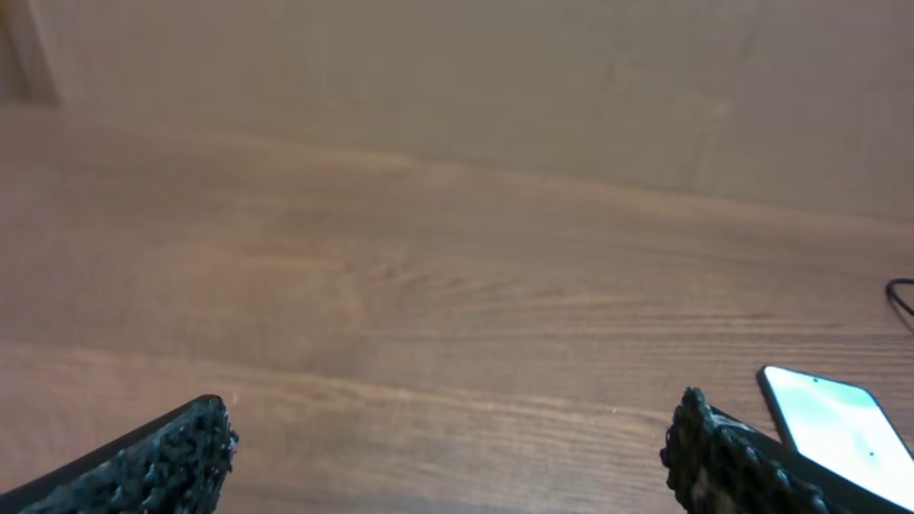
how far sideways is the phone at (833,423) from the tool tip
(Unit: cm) 24.6 centimeters to the right
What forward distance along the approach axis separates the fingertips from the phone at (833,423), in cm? ~15.2 centimeters
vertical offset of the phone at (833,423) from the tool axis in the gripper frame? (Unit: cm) 15.7 centimeters down
